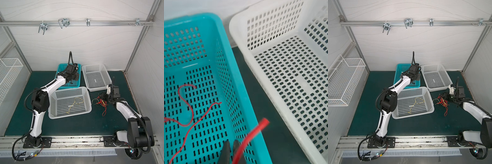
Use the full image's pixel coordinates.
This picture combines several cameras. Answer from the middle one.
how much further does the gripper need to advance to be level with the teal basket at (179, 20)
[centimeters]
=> Roughly 18.7 centimeters ahead of the tips.
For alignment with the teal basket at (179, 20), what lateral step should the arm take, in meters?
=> 0.100 meters left, approximately.
